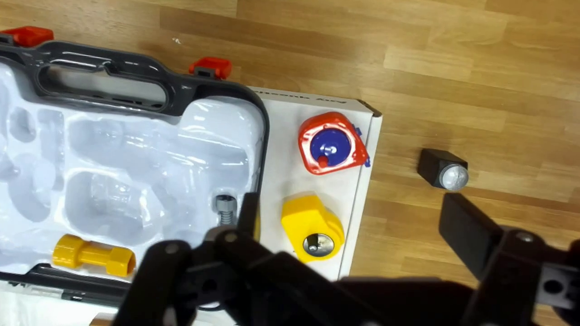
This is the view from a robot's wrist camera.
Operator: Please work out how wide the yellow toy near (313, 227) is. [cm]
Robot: 5.0 centimeters
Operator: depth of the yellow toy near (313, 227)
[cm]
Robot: 31.5 centimeters
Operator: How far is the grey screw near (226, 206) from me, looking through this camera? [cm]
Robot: 29.0 centimeters
